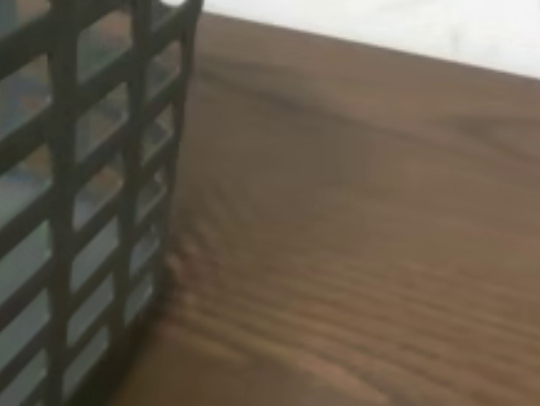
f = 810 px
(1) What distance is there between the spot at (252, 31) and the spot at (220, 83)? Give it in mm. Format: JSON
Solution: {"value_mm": 96}
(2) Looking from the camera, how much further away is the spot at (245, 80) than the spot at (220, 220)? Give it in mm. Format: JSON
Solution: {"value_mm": 131}
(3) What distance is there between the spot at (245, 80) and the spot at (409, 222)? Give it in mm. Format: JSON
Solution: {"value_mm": 181}
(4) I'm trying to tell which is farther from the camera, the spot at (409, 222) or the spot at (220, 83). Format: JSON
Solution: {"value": "spot at (220, 83)"}
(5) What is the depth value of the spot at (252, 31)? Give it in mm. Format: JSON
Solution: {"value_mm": 627}
